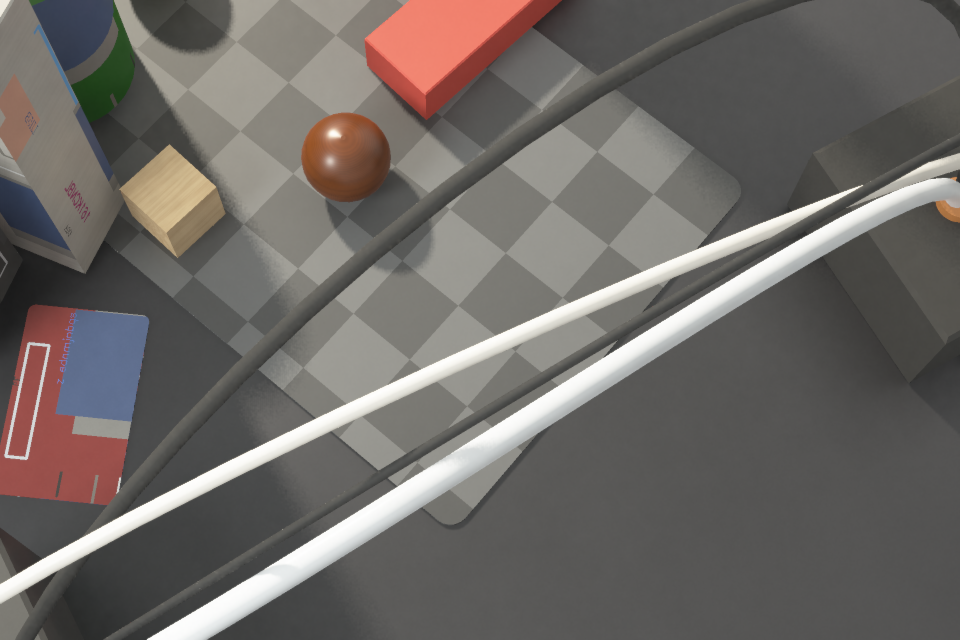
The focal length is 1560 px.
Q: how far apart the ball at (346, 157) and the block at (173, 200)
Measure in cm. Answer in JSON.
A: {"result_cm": 7.7}
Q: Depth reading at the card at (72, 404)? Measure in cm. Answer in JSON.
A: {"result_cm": 67.7}
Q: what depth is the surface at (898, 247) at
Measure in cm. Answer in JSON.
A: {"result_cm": 64.6}
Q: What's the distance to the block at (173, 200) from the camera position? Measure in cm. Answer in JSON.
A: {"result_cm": 67.7}
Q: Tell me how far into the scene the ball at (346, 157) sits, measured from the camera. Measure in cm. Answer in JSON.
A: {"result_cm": 67.6}
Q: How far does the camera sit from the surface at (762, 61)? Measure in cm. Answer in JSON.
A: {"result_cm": 73.9}
